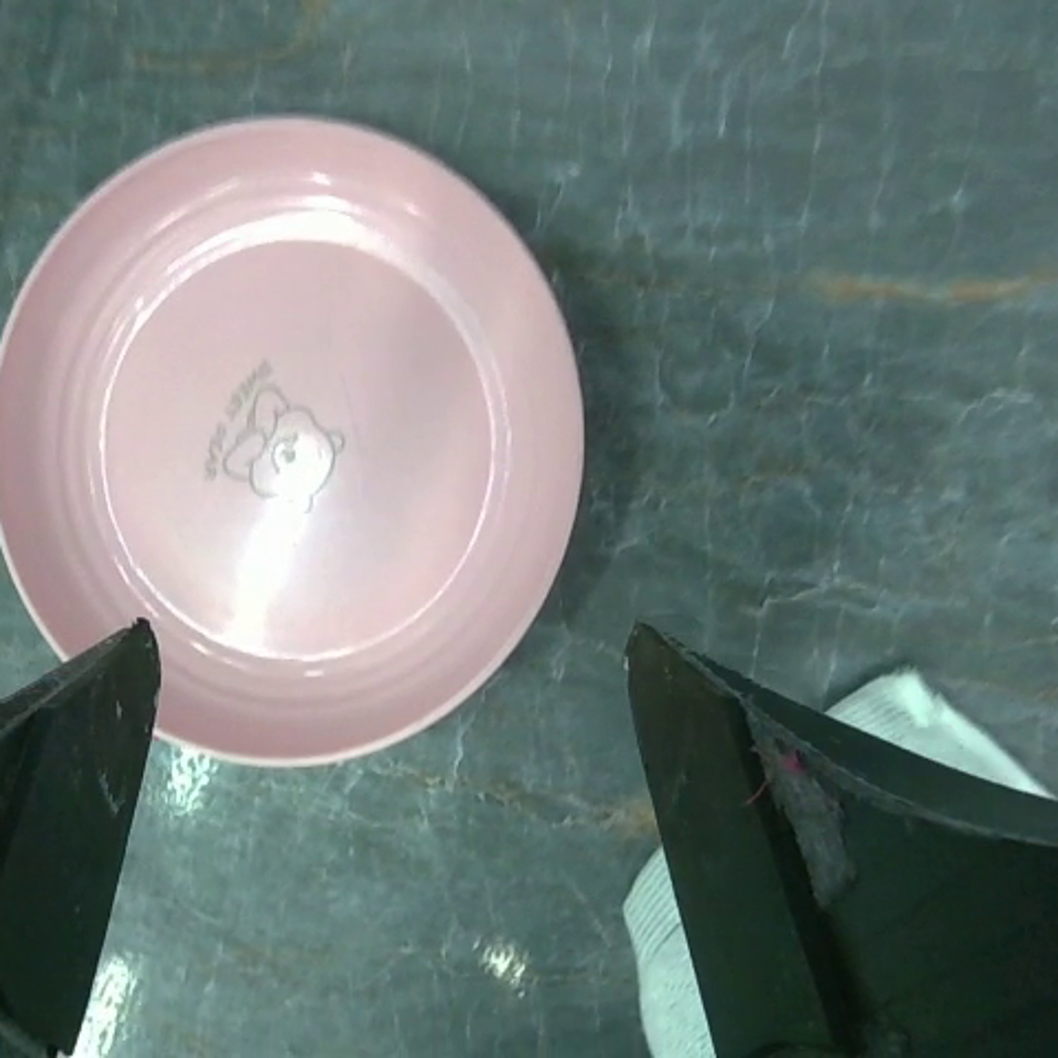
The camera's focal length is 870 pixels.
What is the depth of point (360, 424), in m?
0.281
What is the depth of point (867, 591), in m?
0.249
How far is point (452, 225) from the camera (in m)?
0.257
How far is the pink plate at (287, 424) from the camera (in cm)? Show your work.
Actual span ~ 19.6 cm
Edge pixels: (47, 247), (525, 627)
Span in pixels = sqrt((525 - 47)**2 + (627 - 247)**2) = 611 px
Depth = focal length * actual span / span in pixels = 870 * 19.6 / 611 = 27.9 cm
